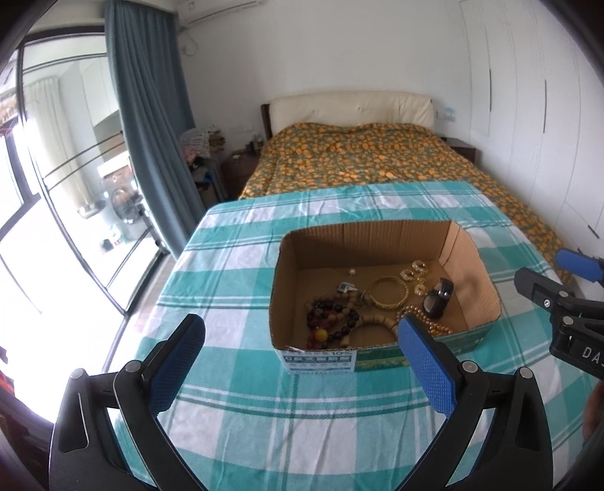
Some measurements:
1. The black watch at 438,298 is how far from the teal checked tablecloth at 234,264? A rough figure will do.
Around 38 centimetres
2. what depth is the blue curtain at 147,113 at
A rough figure will do.
Around 118 centimetres
3. What's the z-distance of the teal checked tablecloth at 234,264 from the camera? A rough figure will do.
Around 47 centimetres
4. How far is the bed at 370,158 from where the picture was taken? A rough figure will do.
Around 162 centimetres
5. What's the range from the camera to the black watch at 438,298? A rough figure will do.
Around 27 centimetres
6. Seen from the camera, which is farther off, point 239,265 or the open cardboard box at 472,260?
Point 239,265
7. I need to know which of point 267,397 and point 209,216 is farther from the camera.
Point 209,216
